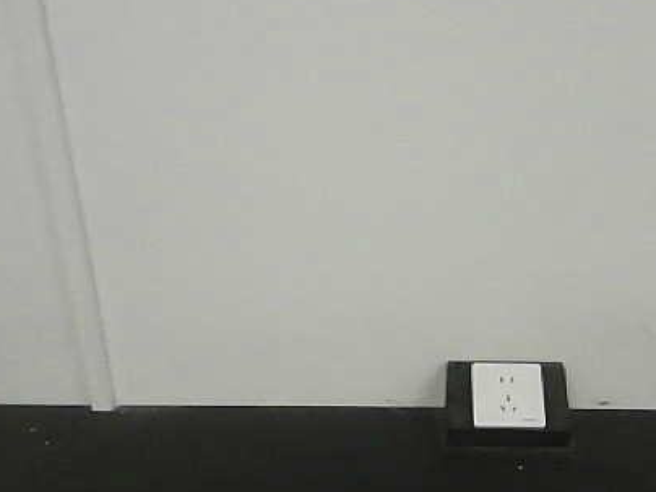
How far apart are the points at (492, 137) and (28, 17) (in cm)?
50.1
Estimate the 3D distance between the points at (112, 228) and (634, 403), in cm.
67.3
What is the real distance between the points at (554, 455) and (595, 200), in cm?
29.9
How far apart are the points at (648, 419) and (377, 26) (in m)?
0.568
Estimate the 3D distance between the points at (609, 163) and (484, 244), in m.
0.167
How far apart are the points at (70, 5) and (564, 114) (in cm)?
53.4
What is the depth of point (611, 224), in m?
0.922
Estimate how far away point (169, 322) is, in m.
0.983
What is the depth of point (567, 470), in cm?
91.6
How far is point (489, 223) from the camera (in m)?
0.927
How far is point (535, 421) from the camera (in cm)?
93.5
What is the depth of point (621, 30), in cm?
84.2
